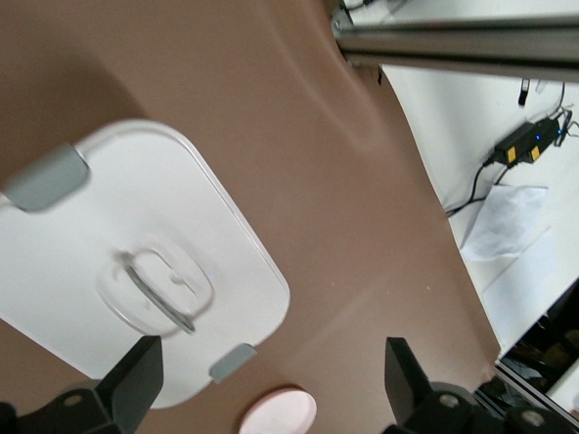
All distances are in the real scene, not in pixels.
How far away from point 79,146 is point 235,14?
274 mm

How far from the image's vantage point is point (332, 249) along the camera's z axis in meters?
0.710

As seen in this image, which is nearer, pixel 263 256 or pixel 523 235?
pixel 263 256

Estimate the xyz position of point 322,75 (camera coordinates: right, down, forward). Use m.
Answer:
(0.049, -0.212, 0.566)

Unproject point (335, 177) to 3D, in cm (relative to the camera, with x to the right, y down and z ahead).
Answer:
(8.0, -6.8, 65.0)

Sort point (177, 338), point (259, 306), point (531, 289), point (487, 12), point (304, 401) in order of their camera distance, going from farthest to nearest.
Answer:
point (531, 289)
point (304, 401)
point (487, 12)
point (259, 306)
point (177, 338)

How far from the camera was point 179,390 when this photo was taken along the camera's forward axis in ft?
1.547

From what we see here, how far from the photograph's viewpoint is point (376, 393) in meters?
0.964

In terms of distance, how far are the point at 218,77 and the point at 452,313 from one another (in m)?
0.837

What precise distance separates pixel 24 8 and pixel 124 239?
0.862ft

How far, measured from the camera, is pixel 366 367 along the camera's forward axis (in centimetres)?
90.0

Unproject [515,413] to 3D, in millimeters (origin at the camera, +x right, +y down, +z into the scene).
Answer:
(59, 51, 97)

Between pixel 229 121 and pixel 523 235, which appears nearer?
pixel 229 121

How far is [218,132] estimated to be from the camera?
1.740ft

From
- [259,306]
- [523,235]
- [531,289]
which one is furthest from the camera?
[531,289]

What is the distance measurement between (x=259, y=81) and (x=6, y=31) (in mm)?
284

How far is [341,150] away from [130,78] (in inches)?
13.18

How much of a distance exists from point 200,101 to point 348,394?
0.758m

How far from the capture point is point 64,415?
0.099 meters

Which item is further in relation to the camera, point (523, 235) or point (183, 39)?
point (523, 235)

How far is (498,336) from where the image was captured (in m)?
1.177

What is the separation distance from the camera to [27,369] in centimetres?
53.6

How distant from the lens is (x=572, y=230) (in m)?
1.142
